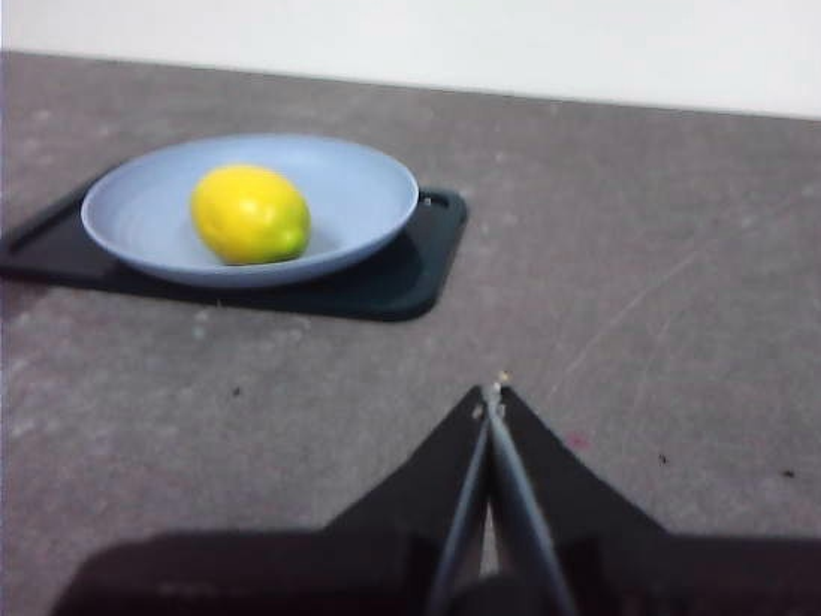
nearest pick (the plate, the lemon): the lemon
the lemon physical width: 62mm
